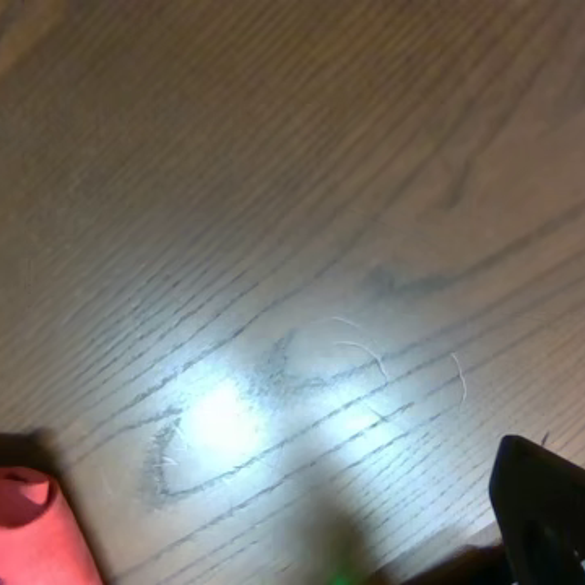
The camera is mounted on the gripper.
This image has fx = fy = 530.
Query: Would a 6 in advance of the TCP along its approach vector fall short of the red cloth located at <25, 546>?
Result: no
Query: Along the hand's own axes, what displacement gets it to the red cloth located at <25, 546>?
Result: 10 cm to the left, 16 cm down, 12 cm forward
